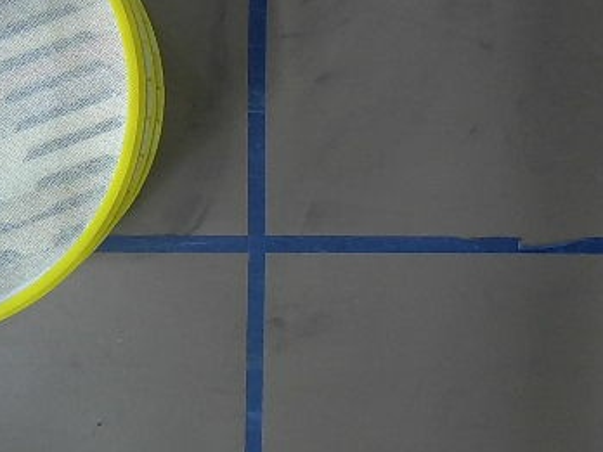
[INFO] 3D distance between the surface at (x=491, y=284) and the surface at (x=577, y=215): 64 millimeters.
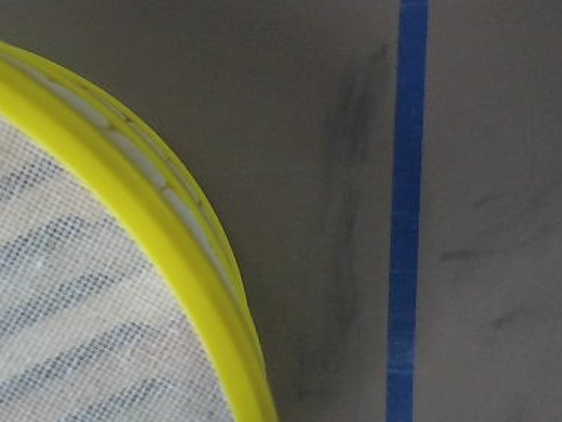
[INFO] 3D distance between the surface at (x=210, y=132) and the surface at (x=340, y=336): 87 millimeters.
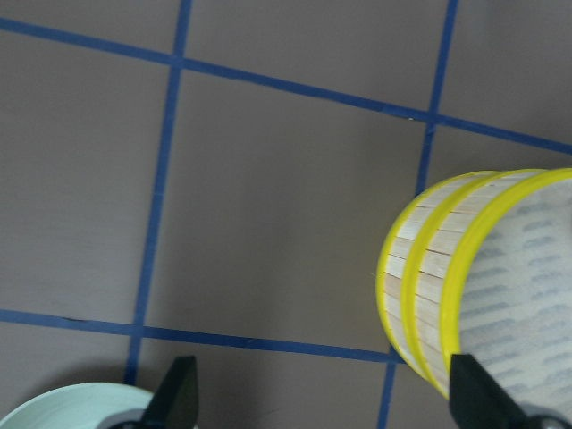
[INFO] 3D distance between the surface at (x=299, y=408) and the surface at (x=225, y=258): 160 millimeters.
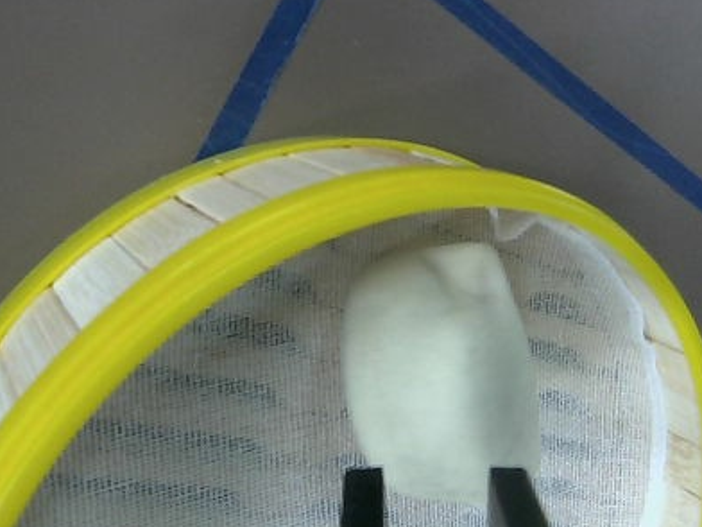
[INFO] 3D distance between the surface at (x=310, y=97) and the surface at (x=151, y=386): 88 millimeters.
